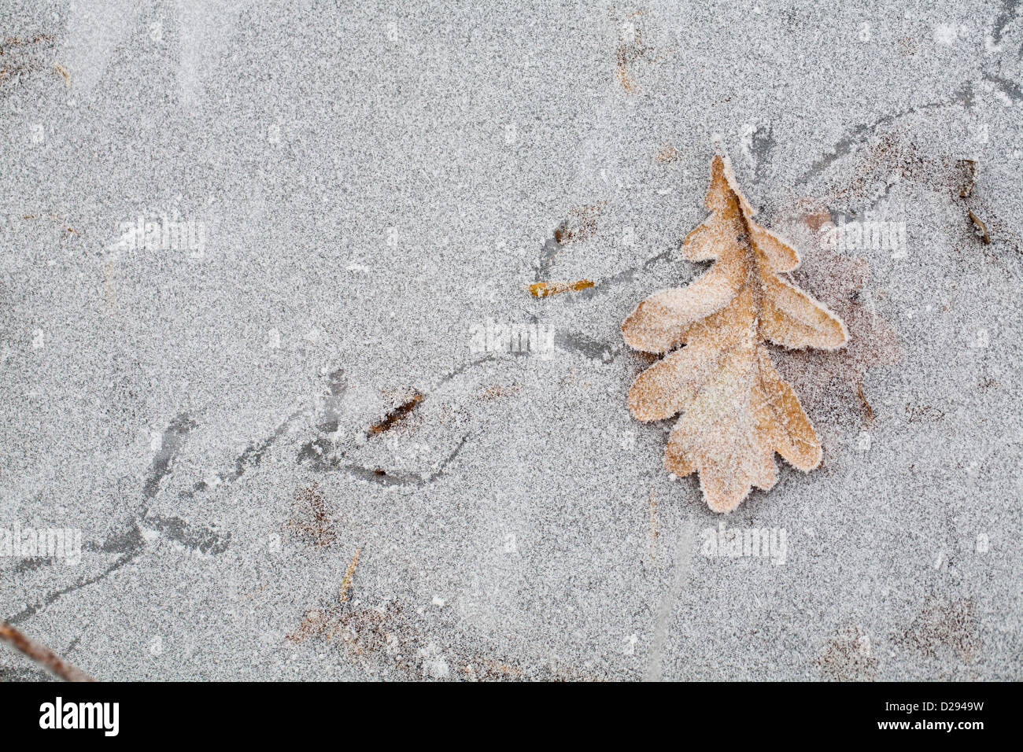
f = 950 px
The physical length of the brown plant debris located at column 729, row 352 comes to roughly 3.9 in.
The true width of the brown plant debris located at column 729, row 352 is 2.5 in.
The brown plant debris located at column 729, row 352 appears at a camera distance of 10.9 in.
